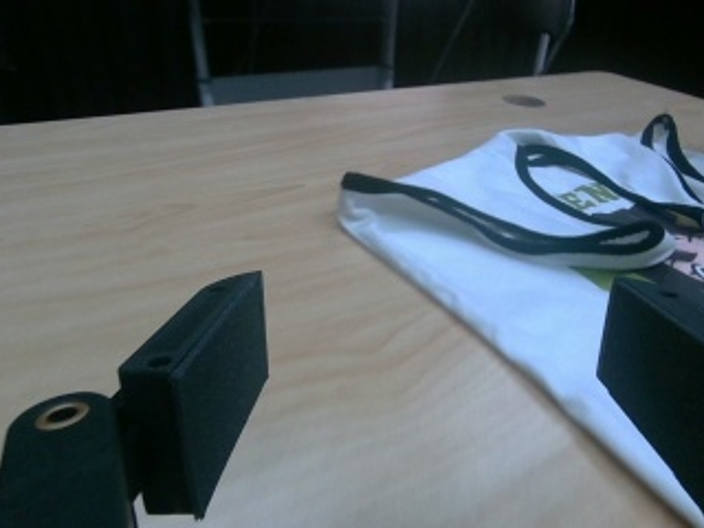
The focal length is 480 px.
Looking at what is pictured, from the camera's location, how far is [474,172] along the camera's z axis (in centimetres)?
33.0

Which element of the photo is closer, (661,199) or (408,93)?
(661,199)

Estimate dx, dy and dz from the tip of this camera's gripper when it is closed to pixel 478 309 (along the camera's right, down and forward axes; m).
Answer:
(0.040, 0.013, 0.104)

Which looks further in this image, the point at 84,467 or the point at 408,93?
the point at 408,93

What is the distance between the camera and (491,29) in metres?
1.766

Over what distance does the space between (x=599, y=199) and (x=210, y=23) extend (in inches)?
70.04

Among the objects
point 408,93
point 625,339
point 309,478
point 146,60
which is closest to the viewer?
point 625,339

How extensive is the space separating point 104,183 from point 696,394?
0.341 metres

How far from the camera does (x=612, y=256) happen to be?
0.800 ft

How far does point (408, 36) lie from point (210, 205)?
185.7 centimetres

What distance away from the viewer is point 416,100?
51.6cm

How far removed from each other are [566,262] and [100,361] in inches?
8.91

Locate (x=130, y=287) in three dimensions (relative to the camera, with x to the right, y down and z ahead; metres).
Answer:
(-0.105, 0.011, 0.235)

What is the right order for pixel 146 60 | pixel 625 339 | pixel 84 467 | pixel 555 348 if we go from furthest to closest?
pixel 146 60, pixel 555 348, pixel 625 339, pixel 84 467

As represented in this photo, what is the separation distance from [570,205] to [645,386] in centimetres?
25.4

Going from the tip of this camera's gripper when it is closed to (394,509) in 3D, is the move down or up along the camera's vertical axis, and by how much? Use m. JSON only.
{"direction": "down", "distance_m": 0.068}

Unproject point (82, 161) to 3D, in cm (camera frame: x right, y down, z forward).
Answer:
(-19.0, -7.3, 35.2)

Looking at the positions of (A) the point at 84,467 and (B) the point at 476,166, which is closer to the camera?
(A) the point at 84,467

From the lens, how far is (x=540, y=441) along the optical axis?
0.166m

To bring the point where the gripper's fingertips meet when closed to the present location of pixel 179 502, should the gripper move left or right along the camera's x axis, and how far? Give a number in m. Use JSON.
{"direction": "left", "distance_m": 0.042}

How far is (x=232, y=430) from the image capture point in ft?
0.271

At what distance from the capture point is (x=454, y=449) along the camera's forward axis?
16.3cm

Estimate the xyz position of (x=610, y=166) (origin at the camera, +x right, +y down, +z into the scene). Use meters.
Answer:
(0.205, -0.078, 0.363)

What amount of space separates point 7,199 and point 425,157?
0.283m

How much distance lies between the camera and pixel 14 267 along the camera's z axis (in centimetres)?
24.7

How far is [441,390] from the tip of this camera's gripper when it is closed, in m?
0.085

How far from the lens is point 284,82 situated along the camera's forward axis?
1861 millimetres
